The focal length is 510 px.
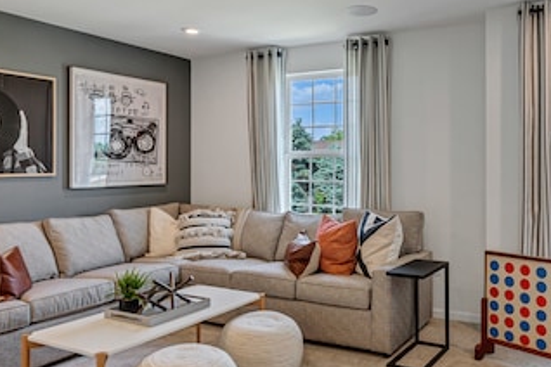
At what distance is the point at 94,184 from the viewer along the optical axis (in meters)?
5.00

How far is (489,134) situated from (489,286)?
118 centimetres

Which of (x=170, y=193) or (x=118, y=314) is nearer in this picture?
(x=118, y=314)

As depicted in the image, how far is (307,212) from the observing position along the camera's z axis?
5241 millimetres

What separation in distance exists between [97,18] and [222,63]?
153 centimetres

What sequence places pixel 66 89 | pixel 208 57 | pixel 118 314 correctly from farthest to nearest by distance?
pixel 208 57, pixel 66 89, pixel 118 314

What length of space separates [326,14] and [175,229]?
245 cm

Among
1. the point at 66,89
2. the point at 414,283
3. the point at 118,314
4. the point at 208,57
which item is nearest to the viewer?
the point at 118,314

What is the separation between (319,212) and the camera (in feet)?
16.9

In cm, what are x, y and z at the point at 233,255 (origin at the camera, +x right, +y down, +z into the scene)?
(-35, 64, 476)

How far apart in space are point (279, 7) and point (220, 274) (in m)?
2.16

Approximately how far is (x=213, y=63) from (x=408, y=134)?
94.0 inches

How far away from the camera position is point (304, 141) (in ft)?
17.1

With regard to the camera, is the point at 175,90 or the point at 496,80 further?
the point at 175,90

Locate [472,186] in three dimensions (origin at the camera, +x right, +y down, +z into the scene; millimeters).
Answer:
(1668, 23, 4126)

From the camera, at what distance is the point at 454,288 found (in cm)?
424

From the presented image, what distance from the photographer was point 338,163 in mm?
5020

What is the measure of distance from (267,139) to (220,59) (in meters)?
1.13

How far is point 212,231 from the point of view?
194 inches

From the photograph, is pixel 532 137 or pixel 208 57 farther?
pixel 208 57

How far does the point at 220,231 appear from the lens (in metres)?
4.96

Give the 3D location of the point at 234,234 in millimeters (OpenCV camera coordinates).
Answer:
(-355, 482, 5035)

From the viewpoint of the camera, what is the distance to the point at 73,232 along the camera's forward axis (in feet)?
14.6
